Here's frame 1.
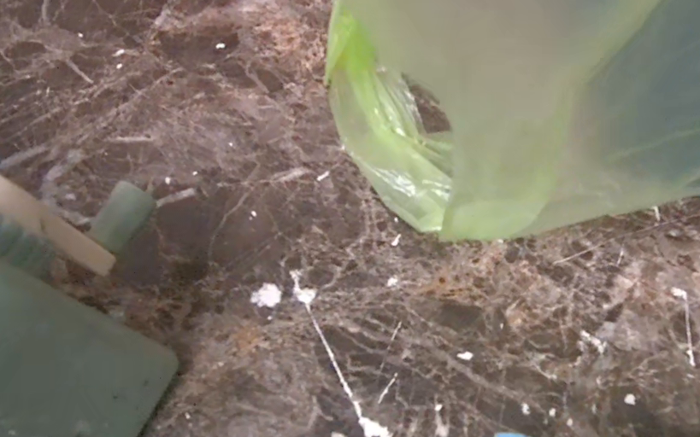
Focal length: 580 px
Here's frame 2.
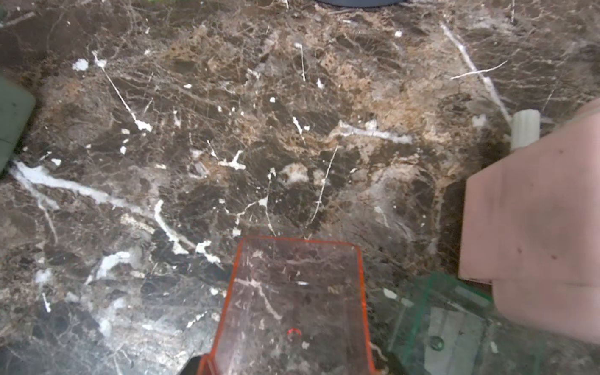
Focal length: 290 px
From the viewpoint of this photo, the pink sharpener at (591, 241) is 3.1 in away.
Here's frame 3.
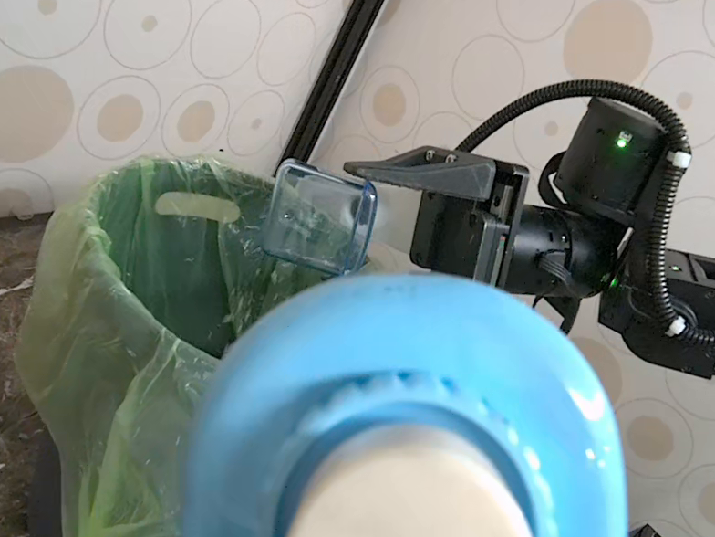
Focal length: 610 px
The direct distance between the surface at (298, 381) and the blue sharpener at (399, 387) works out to 0.5 in.
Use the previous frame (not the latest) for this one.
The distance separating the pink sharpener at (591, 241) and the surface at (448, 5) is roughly 6.3 in.
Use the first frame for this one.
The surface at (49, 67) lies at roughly 10.8 in from the camera.
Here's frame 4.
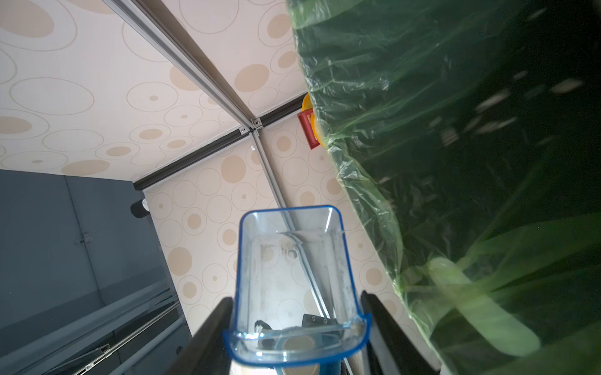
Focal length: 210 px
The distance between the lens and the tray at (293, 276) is 4.4 in.
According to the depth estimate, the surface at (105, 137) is 21.7 in from the camera.
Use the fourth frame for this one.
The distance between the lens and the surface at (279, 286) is 4.2 in.
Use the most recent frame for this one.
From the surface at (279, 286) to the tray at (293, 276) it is 0.3 in.
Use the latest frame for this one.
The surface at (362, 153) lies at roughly 6.5 in from the camera.
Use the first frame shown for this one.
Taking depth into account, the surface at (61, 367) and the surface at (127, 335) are 0.7 in apart.
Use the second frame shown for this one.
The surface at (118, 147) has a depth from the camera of 6.4 in.
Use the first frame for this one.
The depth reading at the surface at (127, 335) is 6.8 in.
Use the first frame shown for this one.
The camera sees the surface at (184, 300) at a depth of 8.2 in.
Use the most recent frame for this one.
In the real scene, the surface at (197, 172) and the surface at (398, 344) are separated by 35.7 in, point to point.
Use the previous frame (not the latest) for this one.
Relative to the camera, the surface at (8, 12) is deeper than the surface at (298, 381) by 19.8 in.
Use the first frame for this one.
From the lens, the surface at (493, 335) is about 6.8 in away.
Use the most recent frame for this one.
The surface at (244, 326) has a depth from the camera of 3.3 in.
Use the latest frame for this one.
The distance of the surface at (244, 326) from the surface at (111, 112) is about 24.2 in.
